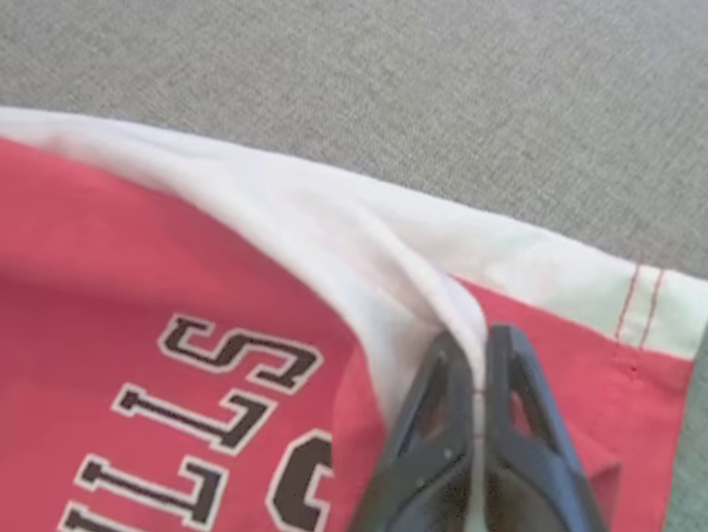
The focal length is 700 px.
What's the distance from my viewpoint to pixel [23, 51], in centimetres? 19.8 centimetres
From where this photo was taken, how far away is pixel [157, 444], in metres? 0.125 metres
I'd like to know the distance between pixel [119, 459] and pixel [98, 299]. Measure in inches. 1.2 inches
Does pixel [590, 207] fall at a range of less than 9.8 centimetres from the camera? no
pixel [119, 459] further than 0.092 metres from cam yes
